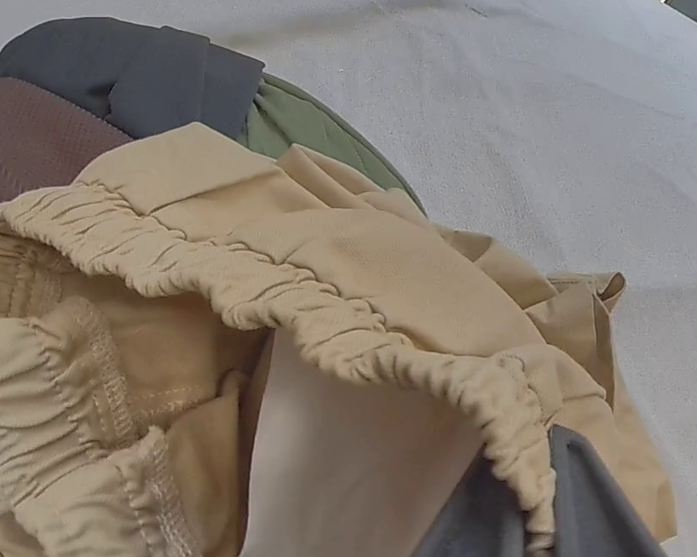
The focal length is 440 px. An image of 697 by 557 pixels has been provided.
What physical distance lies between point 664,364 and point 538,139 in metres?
0.218

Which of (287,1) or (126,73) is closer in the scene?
(126,73)

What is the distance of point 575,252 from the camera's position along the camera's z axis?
28.9 centimetres

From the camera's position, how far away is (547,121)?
0.364 m

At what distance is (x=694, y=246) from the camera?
325 millimetres

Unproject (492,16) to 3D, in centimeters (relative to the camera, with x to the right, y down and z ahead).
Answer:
(15.2, -31.3, 45.0)

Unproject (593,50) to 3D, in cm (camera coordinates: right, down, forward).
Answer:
(32.1, -31.8, 49.0)

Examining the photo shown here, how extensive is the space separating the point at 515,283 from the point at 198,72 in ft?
0.659

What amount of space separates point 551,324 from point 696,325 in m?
0.200

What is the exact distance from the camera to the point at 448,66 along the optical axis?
366 mm

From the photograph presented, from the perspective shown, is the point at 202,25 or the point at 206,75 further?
the point at 202,25

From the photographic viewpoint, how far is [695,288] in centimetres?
29.8

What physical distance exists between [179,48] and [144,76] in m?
0.035

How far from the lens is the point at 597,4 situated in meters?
0.621

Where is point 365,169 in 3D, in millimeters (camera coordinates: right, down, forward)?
(8, -60, 248)

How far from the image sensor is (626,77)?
1.562 ft

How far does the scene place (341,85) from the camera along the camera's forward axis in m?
0.317

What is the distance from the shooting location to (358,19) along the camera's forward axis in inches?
14.46

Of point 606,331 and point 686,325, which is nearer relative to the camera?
point 606,331

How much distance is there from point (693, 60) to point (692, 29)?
35.0 cm

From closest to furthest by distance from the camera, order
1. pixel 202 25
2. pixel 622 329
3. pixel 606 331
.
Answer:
pixel 606 331 → pixel 622 329 → pixel 202 25

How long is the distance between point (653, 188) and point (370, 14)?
331 millimetres

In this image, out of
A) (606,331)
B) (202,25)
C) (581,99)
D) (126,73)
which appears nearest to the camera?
(606,331)
